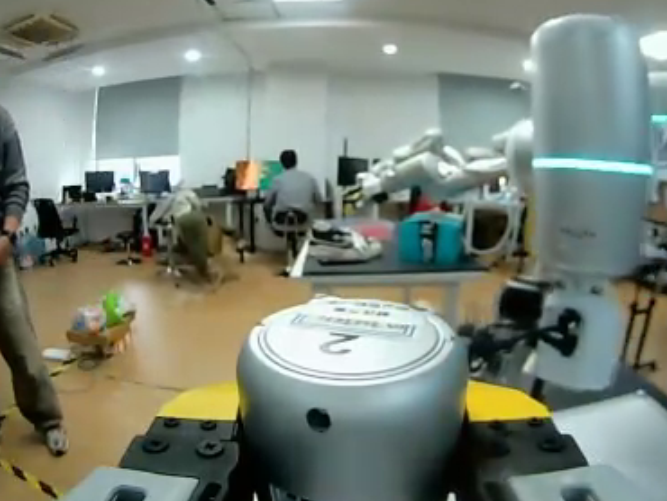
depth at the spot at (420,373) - 0.07 m.
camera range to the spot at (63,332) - 2.27 m.
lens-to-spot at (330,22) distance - 3.23 m.
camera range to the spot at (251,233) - 4.50 m.
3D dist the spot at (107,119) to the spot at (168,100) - 0.99 m.
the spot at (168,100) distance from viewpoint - 4.47 m.
